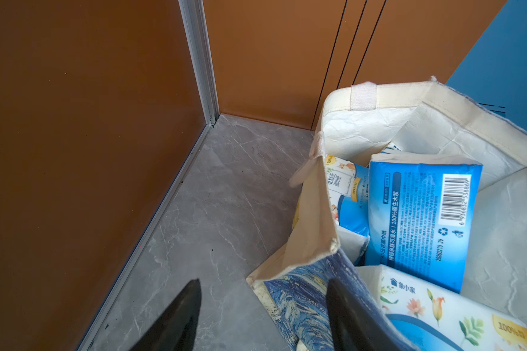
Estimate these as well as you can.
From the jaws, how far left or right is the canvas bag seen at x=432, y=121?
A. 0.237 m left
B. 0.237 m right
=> B. 0.237 m right
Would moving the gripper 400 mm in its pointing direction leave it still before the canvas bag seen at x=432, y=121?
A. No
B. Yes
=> A. No
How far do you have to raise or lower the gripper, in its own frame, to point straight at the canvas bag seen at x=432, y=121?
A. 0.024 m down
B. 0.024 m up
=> B. 0.024 m up
